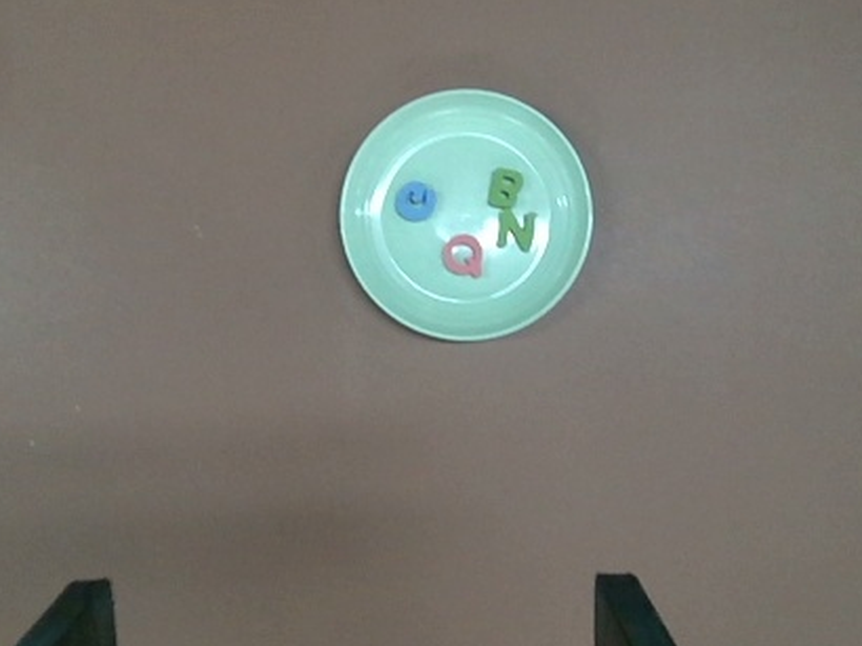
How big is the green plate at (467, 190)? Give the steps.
Physical span ≈ 19.8 cm
Edges: (341, 215), (591, 215)
Span in pixels = 591 - 341 = 250 px
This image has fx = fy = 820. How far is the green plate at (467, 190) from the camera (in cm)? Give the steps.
Depth = focal length · physical span / span in pixels = 820 · 19.8 / 250 = 64.9 cm
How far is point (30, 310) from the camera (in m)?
0.681
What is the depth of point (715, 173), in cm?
65.1
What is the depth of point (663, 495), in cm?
64.5
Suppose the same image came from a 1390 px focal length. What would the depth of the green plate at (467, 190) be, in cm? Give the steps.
Depth = focal length · physical span / span in pixels = 1390 · 19.8 / 250 = 110.1 cm
